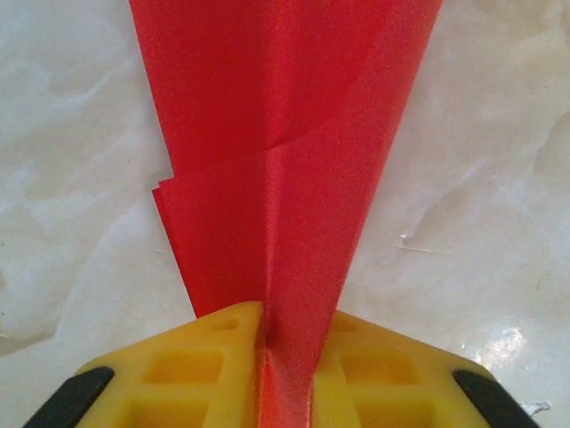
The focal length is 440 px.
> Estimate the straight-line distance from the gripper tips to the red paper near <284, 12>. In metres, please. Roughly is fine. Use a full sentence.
Measured from the fingertips, the red paper near <284, 12> is 0.07 m away.
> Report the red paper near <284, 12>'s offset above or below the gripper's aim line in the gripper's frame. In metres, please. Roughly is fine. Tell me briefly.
You'd move 0.06 m up.
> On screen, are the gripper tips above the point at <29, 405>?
Yes.
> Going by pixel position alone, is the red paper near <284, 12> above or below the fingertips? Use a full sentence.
The red paper near <284, 12> appears above the fingertips in the 2D image.
